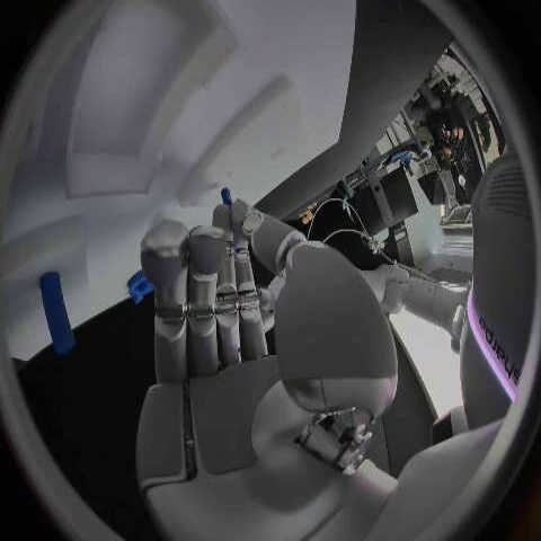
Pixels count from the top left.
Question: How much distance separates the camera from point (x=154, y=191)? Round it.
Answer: About 8cm from the camera.

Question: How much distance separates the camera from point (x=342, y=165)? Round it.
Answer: About 31cm from the camera.

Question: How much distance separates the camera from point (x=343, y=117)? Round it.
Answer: About 12cm from the camera.

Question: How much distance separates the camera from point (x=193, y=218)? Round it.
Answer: About 15cm from the camera.

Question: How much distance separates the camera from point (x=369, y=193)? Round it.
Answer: About 90cm from the camera.

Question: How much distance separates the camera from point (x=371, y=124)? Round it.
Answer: About 16cm from the camera.

